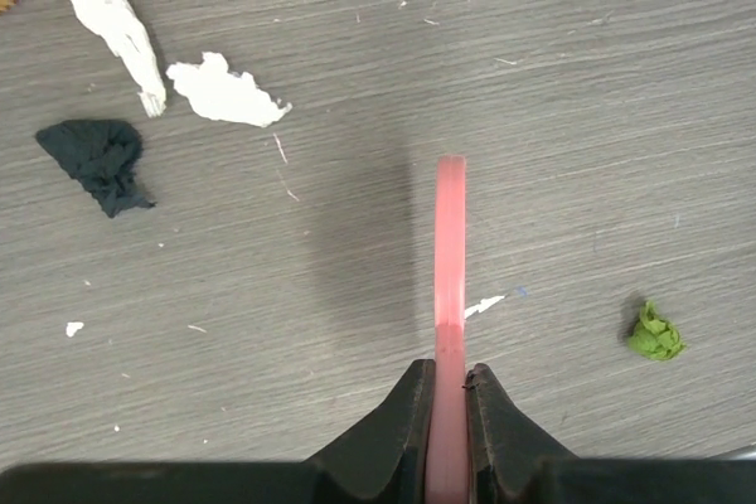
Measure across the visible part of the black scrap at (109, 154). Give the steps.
Physical size ≈ 4.1 cm
Opposite edges: (80, 183), (137, 128)
Size in pixels = sqrt((137 - 80)^2 + (183 - 128)^2) = 79 px
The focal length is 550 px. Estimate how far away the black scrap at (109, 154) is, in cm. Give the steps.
Depth = focal length * physical size / size in pixels = 550 * 4.1 / 79 = 28.5 cm
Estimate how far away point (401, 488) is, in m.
0.07
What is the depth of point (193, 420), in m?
0.32
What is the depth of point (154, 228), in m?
0.30
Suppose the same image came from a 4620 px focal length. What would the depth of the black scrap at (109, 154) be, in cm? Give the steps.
Depth = focal length * physical size / size in pixels = 4620 * 4.1 / 79 = 239.8 cm
